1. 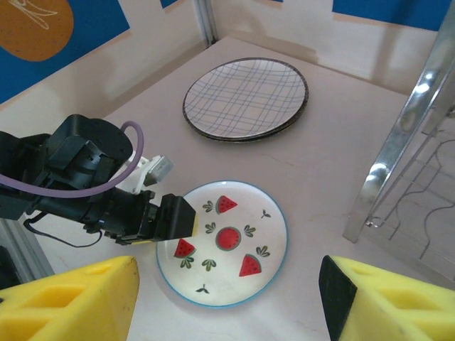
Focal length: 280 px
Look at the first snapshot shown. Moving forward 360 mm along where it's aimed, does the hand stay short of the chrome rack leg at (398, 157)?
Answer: no
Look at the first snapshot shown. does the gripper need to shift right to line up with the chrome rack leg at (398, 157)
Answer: yes
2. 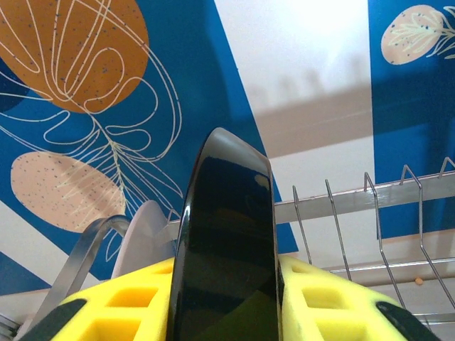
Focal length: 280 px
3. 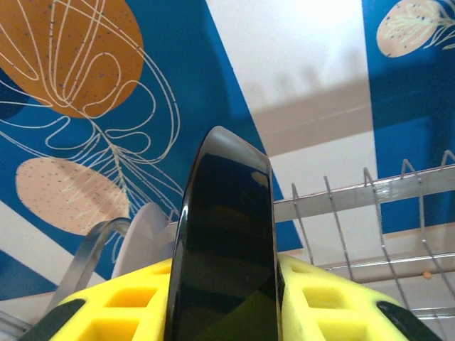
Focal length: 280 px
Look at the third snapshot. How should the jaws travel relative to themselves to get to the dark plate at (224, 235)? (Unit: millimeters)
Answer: 2 to the left, then 22 up, then 9 back
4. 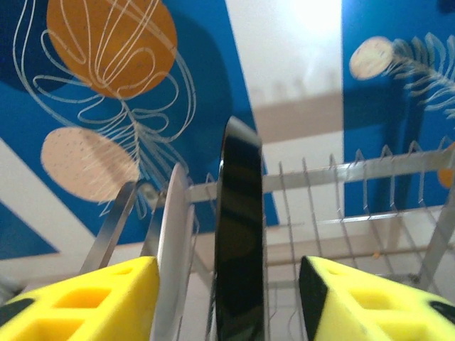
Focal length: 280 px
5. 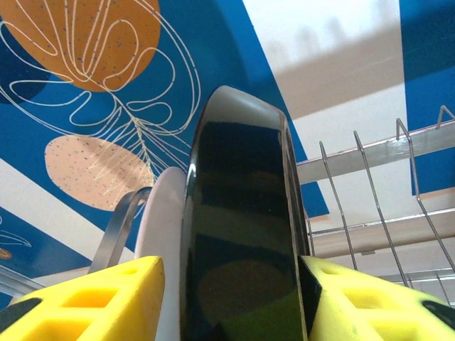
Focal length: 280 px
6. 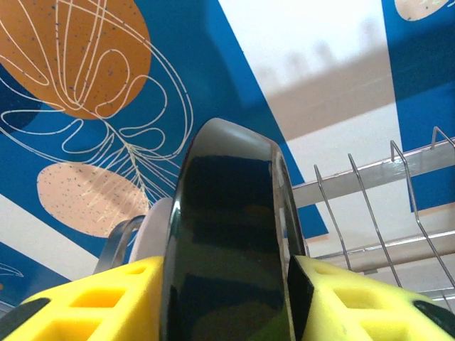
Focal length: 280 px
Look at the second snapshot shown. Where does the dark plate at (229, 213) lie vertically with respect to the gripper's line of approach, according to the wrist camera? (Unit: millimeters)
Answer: 26 up
